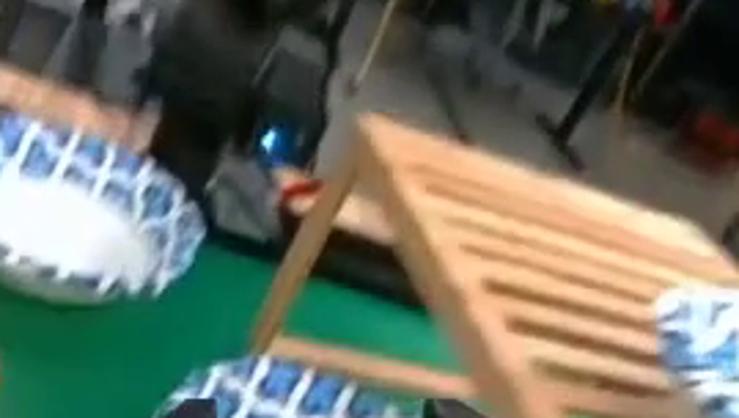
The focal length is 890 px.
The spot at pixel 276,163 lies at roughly 73.9 cm from the camera.
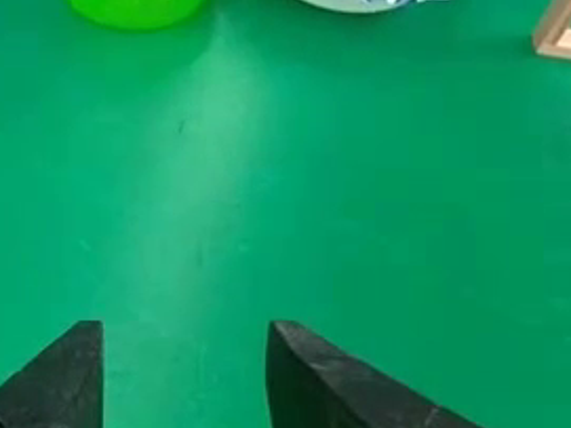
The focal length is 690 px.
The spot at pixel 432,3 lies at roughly 50.9 cm from the camera.
